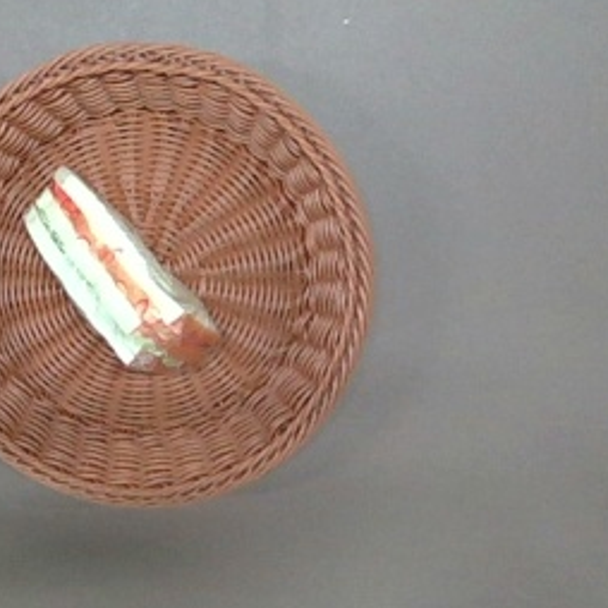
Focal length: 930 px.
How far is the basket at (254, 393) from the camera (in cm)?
59.0
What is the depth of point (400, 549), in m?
0.68
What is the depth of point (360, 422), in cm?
66.3
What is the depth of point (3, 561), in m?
0.69
